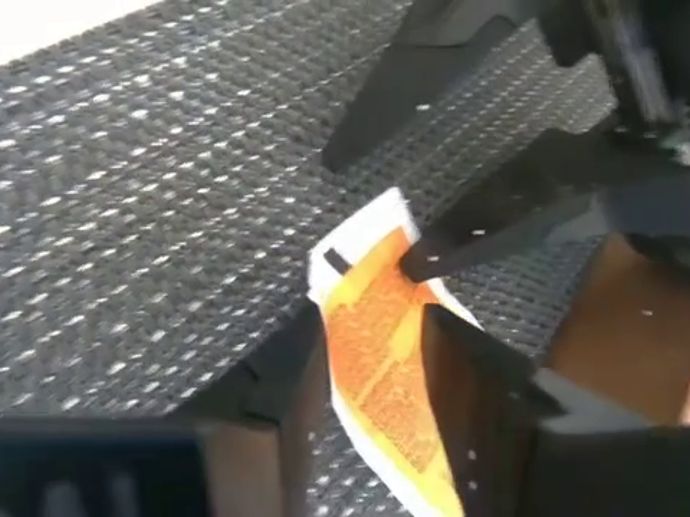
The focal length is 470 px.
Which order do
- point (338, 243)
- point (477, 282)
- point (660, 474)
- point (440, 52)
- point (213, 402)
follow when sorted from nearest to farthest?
point (660, 474), point (213, 402), point (440, 52), point (338, 243), point (477, 282)

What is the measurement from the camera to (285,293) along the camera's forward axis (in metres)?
0.124

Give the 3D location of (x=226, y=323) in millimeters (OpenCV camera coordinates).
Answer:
(-30, 16, 115)

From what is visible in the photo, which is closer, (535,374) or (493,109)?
(535,374)

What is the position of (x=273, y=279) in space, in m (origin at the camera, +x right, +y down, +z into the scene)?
(-0.019, 0.006, 0.123)

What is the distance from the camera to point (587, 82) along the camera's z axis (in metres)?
0.209

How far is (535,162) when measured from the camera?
14.6cm

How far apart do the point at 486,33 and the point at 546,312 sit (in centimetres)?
11.2

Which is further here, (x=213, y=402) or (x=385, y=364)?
(x=385, y=364)

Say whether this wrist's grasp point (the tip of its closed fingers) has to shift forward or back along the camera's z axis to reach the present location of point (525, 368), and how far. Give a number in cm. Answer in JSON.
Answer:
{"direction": "back", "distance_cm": 3.6}

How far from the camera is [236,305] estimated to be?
11.7 centimetres

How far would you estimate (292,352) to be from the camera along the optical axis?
83 mm

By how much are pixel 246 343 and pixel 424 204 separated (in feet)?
0.240

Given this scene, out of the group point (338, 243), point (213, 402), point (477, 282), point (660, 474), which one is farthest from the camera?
point (477, 282)

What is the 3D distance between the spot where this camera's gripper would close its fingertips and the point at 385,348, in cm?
2.8

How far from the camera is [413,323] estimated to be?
0.143 meters

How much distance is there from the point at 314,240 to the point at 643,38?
99 millimetres

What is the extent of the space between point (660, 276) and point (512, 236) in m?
0.082

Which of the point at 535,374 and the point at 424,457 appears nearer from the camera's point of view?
the point at 535,374

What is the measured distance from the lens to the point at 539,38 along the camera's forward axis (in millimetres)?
192

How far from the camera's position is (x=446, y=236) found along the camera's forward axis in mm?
140

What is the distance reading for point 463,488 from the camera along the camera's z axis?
8.3cm

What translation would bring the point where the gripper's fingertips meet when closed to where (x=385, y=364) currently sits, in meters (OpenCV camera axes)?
(0.007, 0.012, 0.025)

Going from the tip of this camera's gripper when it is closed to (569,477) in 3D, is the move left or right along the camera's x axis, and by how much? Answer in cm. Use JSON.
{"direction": "right", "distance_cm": 2.0}

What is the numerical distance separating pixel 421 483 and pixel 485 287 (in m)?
0.067

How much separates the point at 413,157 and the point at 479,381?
9.4 centimetres

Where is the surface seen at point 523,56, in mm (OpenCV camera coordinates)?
(70, -79, 186)
